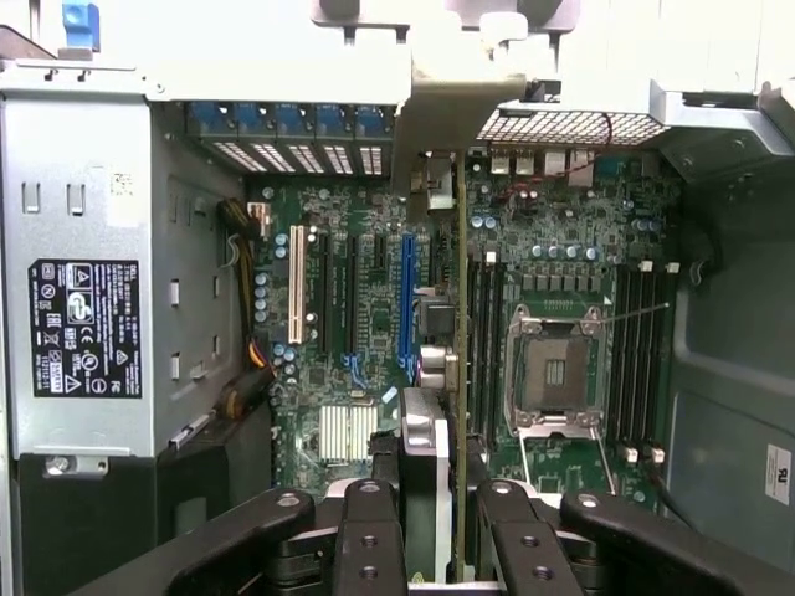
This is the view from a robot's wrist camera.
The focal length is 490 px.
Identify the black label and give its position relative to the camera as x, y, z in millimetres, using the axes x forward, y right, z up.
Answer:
(223, -143, -12)
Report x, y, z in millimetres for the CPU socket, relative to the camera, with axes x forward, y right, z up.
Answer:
(376, 122, -52)
